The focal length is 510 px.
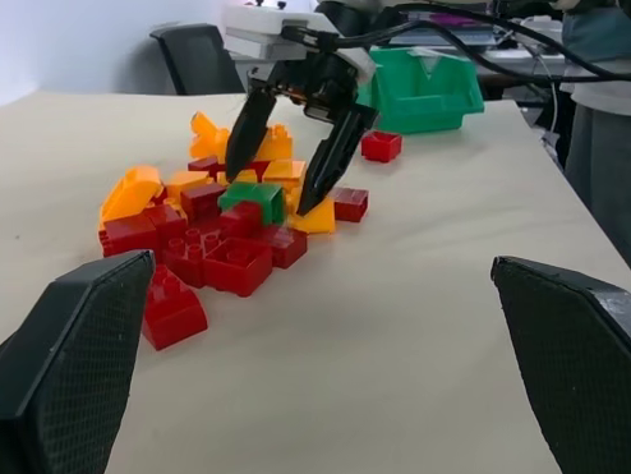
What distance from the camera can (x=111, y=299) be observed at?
0.078 meters

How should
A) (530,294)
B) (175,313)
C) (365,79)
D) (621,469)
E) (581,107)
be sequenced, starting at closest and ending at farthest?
(621,469) < (530,294) < (175,313) < (365,79) < (581,107)

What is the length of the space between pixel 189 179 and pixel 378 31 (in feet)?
0.572

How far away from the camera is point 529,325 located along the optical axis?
0.091 m

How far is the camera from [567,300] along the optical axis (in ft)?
0.258

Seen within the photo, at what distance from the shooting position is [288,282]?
1.074ft

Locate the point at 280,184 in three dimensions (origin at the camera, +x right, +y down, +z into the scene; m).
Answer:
(-0.026, -0.038, 0.369)

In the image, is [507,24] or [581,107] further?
[581,107]

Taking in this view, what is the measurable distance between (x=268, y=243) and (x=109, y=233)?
10.6cm

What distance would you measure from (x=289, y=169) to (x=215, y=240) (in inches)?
4.03

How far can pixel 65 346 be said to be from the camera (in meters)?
0.063

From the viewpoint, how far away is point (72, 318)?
0.217 feet

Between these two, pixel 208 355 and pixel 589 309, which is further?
pixel 208 355

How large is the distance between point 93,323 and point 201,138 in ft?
1.283

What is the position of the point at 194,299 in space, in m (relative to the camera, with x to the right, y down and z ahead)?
(-0.065, 0.034, 0.269)

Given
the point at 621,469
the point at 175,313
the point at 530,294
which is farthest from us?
the point at 175,313

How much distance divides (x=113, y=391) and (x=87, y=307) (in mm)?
17

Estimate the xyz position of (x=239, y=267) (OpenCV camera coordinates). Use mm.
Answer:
(-46, 18, 301)

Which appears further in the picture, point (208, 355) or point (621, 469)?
point (208, 355)

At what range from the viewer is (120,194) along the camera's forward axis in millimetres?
353

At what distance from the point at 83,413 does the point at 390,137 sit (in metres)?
0.469

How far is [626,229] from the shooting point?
88.7cm

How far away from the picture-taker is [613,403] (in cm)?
6.9
